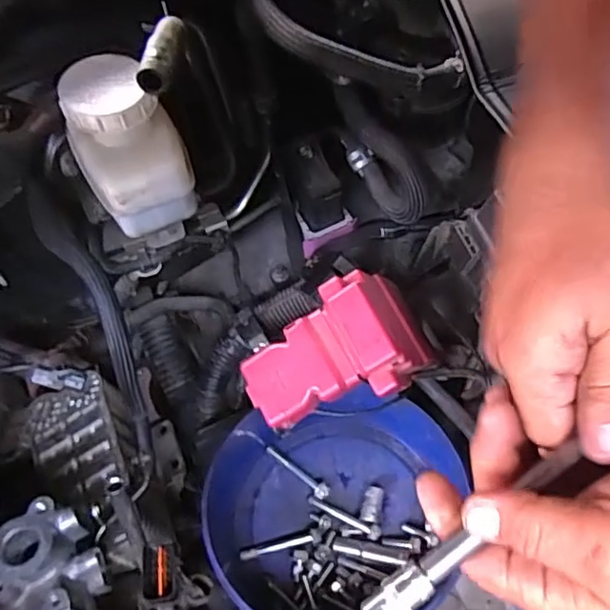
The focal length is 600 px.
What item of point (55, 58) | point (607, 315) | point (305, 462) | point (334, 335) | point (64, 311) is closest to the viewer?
point (607, 315)

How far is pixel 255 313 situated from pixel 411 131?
0.209 m

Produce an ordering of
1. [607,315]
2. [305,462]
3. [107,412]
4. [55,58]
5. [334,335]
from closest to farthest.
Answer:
[607,315] < [334,335] < [55,58] < [305,462] < [107,412]

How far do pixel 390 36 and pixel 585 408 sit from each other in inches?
13.62

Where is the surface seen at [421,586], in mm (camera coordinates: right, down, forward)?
(48, 116, 234)

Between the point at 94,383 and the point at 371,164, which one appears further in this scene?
the point at 94,383

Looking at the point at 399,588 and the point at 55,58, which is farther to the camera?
the point at 55,58

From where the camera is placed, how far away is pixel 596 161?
23.5 centimetres

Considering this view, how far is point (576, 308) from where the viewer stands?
221mm

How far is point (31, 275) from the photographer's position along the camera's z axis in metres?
0.676

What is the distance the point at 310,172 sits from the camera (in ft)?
1.756

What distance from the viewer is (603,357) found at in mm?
221

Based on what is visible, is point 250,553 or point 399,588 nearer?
point 399,588

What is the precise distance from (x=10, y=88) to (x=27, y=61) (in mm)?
23

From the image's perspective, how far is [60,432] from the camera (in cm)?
60.2

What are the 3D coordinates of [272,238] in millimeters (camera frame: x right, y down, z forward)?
(-35, -72, 677)

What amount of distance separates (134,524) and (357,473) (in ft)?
0.628

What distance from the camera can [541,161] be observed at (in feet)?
0.799

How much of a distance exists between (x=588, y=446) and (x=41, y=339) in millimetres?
706

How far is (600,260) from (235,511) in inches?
15.26

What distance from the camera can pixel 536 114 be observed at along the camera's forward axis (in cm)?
25.8

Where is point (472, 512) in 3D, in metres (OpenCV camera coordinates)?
(0.067, 0.083, 0.228)

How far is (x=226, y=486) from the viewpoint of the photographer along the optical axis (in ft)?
1.696
